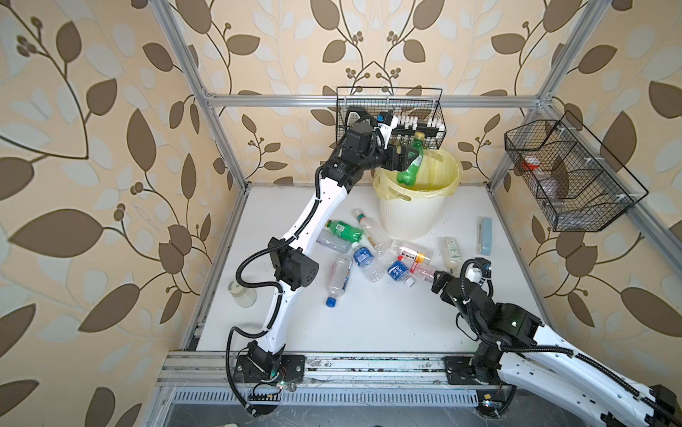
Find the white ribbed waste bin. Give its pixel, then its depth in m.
(412, 216), 0.916 m
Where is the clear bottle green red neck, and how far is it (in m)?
(371, 230), 1.026 m
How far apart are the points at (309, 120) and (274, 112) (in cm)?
13.3
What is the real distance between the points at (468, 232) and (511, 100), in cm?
50.4
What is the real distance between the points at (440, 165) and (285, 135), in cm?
62.2
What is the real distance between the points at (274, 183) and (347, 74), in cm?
62.1
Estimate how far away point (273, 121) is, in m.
1.01
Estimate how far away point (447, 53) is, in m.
0.83
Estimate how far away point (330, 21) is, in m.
0.77
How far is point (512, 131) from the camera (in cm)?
85.2
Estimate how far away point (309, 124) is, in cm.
102.0
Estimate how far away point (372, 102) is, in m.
0.92
